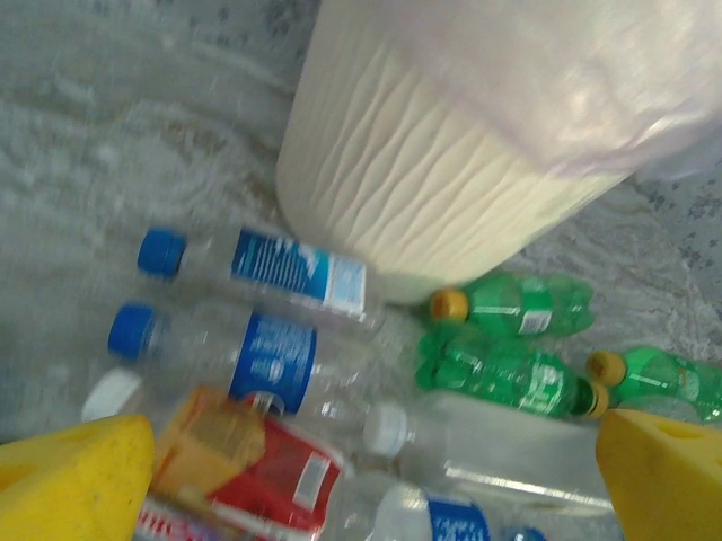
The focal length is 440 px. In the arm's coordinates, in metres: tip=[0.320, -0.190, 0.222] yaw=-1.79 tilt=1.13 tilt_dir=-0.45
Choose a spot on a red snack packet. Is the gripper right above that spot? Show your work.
Red snack packet: pixel (276, 468)
Where the gripper would land: (230, 519)
Offset right in the picture ≈ 0.016 m
Offset up in the picture ≈ 0.023 m
Picture right, in the arm's axes = (cos(yaw), sin(yaw)) = (cos(-1.79), sin(-1.79)) = (-0.217, -0.976)
Picture up, in the arm's axes = (-sin(yaw), cos(yaw)) = (0.976, -0.217)
Move = offset right · picture right + offset up · picture up = 0.016 · (-0.217, -0.976) + 0.023 · (0.976, -0.217) = (0.019, -0.021) m
Goal = tip + move = (0.320, -0.190) + (0.019, -0.021) = (0.339, -0.211) m
Length of the move = √(0.019² + (-0.021)²) = 0.028 m
Lined up (within 0.02 m)? 0.028 ≥ 0.02, so no
